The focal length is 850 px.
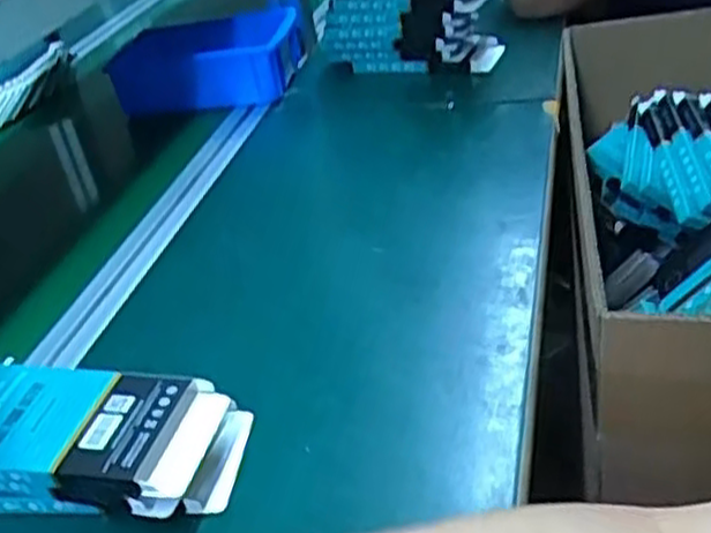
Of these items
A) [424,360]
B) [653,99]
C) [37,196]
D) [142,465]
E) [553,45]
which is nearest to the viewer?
[142,465]

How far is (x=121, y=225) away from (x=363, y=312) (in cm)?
59.0

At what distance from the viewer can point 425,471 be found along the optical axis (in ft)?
1.46

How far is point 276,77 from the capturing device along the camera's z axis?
914mm

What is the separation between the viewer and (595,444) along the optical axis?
1.758 ft

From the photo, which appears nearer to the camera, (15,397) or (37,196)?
(15,397)

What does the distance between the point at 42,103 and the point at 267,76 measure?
36.9 cm

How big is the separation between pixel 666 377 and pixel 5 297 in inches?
42.32

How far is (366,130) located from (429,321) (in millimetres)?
350

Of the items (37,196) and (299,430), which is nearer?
(299,430)

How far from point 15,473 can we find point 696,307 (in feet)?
1.54

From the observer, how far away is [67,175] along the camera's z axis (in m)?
1.20

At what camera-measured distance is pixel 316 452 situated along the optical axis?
1.523 feet

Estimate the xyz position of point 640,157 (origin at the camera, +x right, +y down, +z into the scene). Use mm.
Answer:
(249, -95, 746)

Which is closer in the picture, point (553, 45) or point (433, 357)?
point (433, 357)

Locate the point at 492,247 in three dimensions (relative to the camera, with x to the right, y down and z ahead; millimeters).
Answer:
(98, -14, 607)

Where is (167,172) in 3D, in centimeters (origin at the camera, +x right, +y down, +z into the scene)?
(-22.5, -11.3, 101.5)

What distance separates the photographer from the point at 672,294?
25.62 inches

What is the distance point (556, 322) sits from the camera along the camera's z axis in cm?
144.0

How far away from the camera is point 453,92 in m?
0.89

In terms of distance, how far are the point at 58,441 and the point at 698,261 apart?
0.48 meters

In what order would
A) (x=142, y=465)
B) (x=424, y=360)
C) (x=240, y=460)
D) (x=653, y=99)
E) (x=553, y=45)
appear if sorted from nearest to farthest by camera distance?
(x=142, y=465) → (x=240, y=460) → (x=424, y=360) → (x=653, y=99) → (x=553, y=45)

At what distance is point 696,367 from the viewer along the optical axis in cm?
48.3
